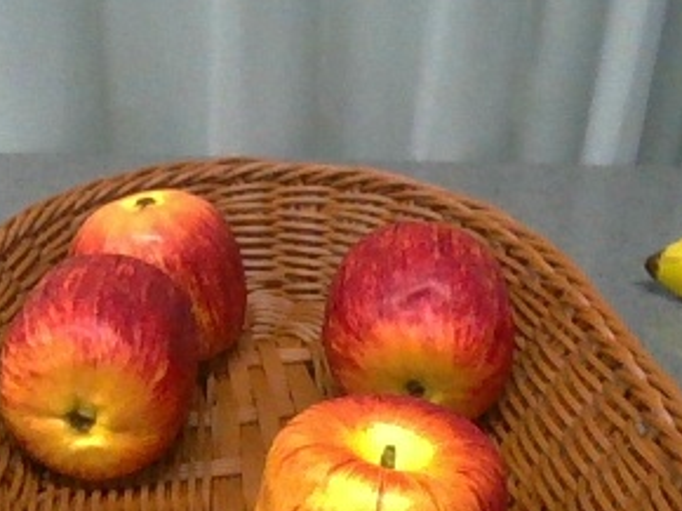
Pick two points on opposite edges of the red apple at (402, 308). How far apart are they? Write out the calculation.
Actual size ~ 6.4 cm
Endpoints: (330, 294), (512, 330)
Size in the image = sqrt((512 - 330)**2 + (330 - 294)**2) = 186 px
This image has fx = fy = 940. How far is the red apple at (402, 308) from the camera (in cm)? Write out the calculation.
Distance = focal length * actual size / size in the image = 940 * 6.4 / 186 = 32.3 cm
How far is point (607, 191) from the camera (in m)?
0.61
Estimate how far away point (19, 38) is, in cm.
61.8
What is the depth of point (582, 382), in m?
0.32
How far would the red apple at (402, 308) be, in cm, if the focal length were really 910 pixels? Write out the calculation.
Distance = focal length * actual size / size in the image = 910 * 6.4 / 186 = 31.3 cm
